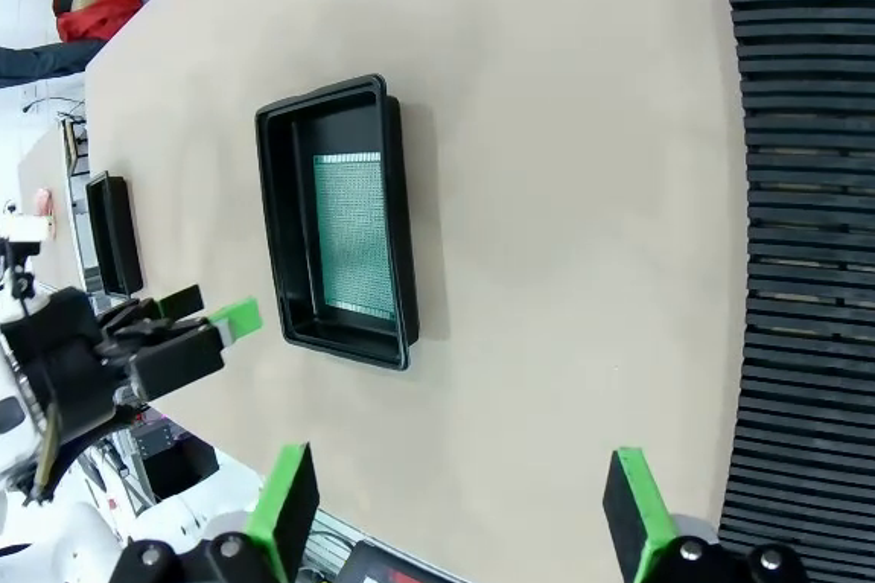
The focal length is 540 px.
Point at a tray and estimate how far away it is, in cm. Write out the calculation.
Position in the image: (279, 218)
Edge pixels: (325, 87), (349, 360)
Span in the image = √((349 - 325)² + (360 - 87)²) = 274 px
True span ≈ 19.2 cm
Distance = focal length · true span / span in the image = 540 · 19.2 / 274 = 37.8 cm
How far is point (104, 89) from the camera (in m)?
0.668
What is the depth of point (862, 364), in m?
0.190
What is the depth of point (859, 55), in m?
0.159
